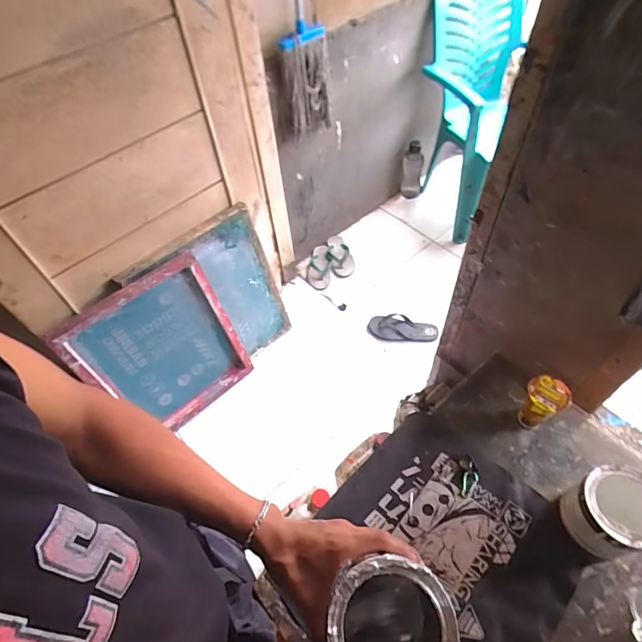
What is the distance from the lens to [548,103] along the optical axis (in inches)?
22.69

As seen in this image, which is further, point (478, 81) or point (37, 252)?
point (478, 81)

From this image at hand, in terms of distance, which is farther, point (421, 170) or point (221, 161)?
point (421, 170)

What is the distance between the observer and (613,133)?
1.770 ft

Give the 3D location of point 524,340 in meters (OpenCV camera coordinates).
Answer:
(0.433, 0.042, 0.902)

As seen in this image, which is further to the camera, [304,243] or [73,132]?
[304,243]

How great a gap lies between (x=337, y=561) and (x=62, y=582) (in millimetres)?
274

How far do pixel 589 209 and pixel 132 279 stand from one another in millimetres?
1121

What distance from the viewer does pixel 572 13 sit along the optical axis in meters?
0.495

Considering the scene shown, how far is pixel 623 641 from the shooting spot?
2.015 feet

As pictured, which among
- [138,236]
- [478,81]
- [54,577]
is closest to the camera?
[54,577]

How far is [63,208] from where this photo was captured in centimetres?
102.2

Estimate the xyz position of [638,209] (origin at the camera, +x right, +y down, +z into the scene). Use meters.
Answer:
(0.433, -0.152, 0.576)

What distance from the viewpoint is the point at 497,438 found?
802 mm

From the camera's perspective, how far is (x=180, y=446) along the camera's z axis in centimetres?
43.2

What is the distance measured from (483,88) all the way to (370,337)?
1163mm

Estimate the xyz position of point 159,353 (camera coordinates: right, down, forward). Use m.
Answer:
(-0.533, 0.106, 1.393)

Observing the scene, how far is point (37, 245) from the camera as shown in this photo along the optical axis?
3.310 feet

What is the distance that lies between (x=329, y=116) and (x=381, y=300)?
0.773 meters

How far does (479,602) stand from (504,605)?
0.116ft

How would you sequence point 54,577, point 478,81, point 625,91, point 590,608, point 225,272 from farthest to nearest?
1. point 478,81
2. point 225,272
3. point 590,608
4. point 625,91
5. point 54,577

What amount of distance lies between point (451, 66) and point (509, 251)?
1.194m

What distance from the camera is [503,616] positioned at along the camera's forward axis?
634 mm
